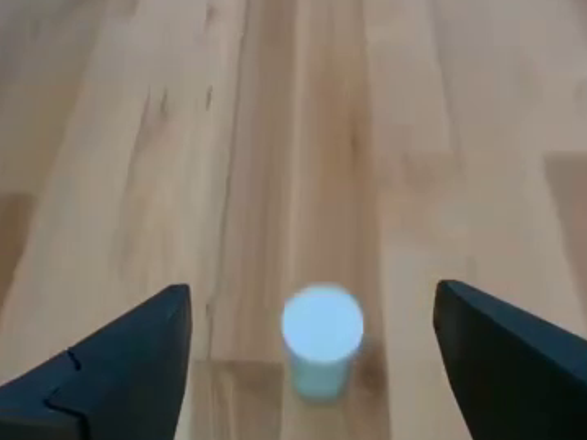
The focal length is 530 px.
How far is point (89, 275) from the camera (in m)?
0.252
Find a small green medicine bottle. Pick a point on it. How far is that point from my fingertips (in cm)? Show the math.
Where the fingertips would meet: at (313, 307), depth ≈ 11.0 cm
Small green medicine bottle: at (322, 344), depth ≈ 16.5 cm
Ahead = object depth − fingertip depth = 16.5 − 11.0 = 5.5 cm
Right of the fingertips ≈ 0.8 cm
Down from the fingertips ≈ 2.1 cm
Distance = √(ahead² + right² + down²) = √(5.5² + 0.8² + 2.1²) = 5.9 cm
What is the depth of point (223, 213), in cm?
26.8
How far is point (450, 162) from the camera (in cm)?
27.8
